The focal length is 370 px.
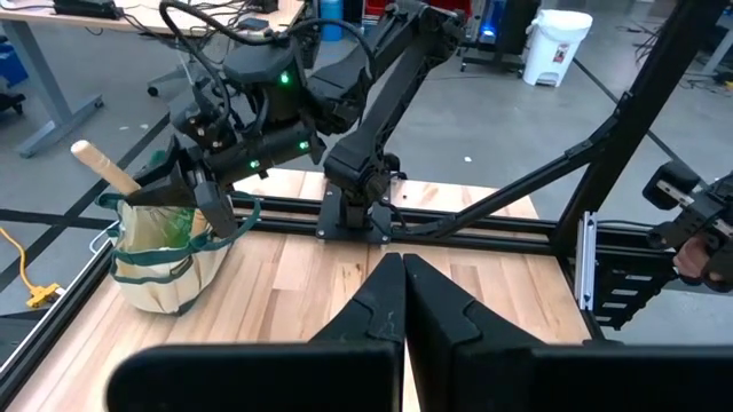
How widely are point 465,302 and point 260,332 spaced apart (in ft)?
1.59

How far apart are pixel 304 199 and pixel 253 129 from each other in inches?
12.08

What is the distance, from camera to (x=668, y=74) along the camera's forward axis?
441 millimetres

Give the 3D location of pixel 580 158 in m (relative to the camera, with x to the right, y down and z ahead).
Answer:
(0.298, -0.072, 0.520)

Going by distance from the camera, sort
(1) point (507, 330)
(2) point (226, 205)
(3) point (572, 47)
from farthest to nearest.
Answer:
(3) point (572, 47), (2) point (226, 205), (1) point (507, 330)

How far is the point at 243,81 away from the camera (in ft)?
1.14

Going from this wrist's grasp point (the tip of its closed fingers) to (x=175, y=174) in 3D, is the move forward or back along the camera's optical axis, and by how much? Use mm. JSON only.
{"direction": "forward", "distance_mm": 269}

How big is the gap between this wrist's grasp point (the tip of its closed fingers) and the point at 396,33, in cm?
45.4

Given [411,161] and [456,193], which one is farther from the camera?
[411,161]

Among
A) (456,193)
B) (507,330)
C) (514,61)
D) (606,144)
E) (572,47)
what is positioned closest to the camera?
(507,330)

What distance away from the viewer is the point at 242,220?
639 mm

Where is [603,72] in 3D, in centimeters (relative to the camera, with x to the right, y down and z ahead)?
(245.7, -143.9, 386.1)

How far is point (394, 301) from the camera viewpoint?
0.07m

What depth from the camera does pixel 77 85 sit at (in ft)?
9.21

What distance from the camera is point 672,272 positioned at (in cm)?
65.4

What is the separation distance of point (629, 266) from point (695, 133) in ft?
10.91

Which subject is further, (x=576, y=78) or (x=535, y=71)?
(x=576, y=78)

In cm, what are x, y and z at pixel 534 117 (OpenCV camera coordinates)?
(134.6, -75.2, 301.4)

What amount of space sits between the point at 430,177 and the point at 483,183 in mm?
332

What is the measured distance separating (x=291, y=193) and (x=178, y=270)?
1.010 feet

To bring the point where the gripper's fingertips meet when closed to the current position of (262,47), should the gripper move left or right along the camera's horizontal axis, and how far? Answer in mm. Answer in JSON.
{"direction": "left", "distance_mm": 116}

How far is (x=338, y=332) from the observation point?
6.3 centimetres

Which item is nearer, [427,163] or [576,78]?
[427,163]

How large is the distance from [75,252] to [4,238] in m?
0.34

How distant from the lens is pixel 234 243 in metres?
0.62

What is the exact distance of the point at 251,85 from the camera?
1.175 feet

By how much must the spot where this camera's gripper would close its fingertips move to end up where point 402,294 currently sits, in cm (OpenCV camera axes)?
(-0.3, -0.1, -3.1)
